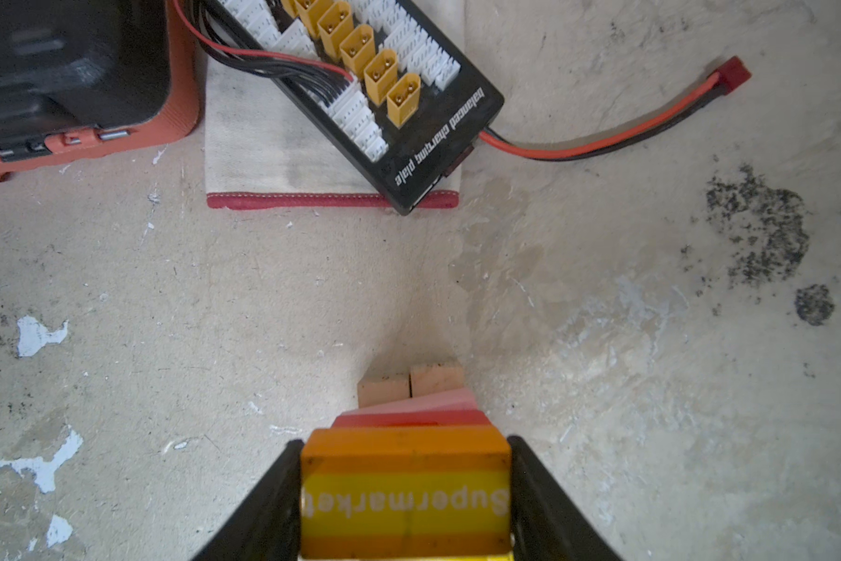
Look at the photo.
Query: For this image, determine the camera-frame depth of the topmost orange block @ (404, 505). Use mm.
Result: 78 mm
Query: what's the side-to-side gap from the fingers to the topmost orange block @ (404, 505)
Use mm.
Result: right: 2 mm
